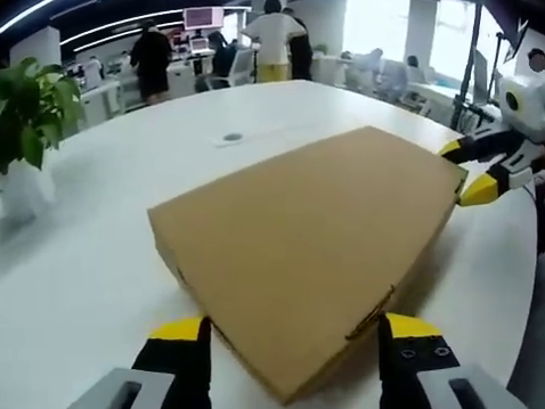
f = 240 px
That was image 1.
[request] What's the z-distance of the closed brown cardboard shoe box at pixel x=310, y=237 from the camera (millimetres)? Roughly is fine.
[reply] 137 mm
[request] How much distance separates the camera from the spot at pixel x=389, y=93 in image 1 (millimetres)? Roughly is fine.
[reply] 3298 mm
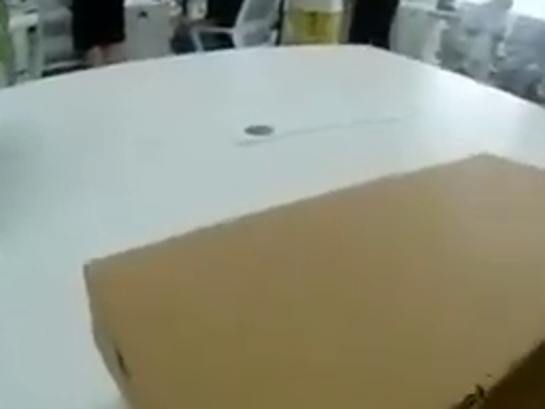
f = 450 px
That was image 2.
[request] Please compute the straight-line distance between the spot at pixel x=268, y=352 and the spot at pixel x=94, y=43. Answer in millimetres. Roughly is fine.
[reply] 2852 mm
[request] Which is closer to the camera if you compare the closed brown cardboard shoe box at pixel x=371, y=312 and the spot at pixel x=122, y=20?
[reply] the closed brown cardboard shoe box at pixel x=371, y=312
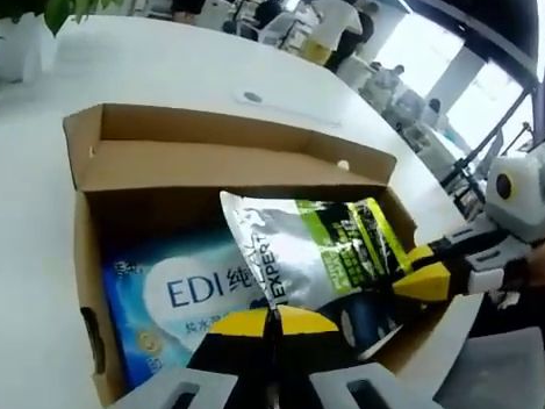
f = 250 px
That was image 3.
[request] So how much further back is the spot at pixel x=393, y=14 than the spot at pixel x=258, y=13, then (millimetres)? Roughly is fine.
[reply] 1691 mm
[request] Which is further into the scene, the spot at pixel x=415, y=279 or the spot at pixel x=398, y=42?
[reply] the spot at pixel x=398, y=42
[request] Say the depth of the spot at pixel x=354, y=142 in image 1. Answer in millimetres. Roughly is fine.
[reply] 250 mm
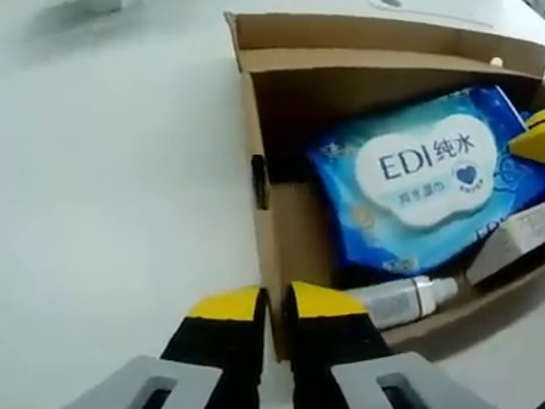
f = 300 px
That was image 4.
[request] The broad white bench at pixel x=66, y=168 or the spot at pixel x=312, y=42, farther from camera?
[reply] the spot at pixel x=312, y=42
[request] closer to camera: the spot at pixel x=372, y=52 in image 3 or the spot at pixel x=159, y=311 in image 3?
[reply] the spot at pixel x=159, y=311 in image 3
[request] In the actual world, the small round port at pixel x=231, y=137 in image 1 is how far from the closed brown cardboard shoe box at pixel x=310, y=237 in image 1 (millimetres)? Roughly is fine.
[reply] 417 mm
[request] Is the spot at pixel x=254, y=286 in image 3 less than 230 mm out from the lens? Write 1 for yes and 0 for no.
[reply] 1
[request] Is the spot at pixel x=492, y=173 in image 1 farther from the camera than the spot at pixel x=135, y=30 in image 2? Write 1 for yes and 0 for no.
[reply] 0
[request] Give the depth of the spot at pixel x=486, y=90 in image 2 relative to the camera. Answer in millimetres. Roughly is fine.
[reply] 953 mm
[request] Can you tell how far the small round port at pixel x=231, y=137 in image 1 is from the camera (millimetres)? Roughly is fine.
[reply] 504 mm
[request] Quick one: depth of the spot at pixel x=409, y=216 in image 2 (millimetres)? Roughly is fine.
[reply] 219 mm
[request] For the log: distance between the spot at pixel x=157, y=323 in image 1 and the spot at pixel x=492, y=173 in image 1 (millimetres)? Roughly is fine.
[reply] 356 mm
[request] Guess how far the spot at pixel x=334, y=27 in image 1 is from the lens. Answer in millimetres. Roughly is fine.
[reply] 4215 mm
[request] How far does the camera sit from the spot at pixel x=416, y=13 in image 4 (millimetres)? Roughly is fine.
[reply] 398 mm
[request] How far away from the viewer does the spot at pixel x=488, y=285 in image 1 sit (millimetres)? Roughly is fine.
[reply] 187 mm
